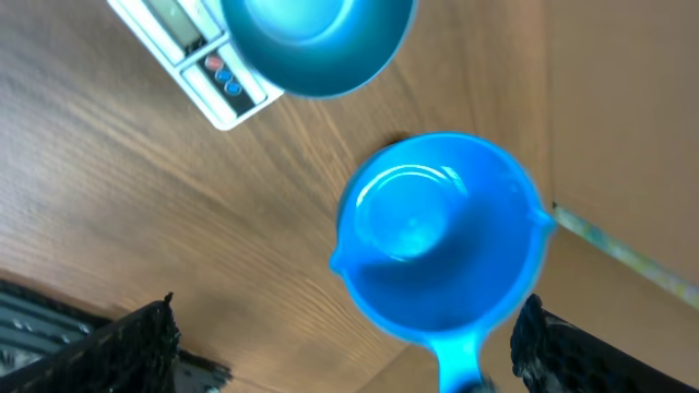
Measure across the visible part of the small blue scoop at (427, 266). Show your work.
Actual size: about 8.8 cm
Opposite edges: (373, 320), (525, 172)
Size in the image = sqrt((525 - 373)^2 + (320 - 172)^2) = 212 px
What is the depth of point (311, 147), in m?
0.453
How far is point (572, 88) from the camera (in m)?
0.604
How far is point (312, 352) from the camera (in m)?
0.694
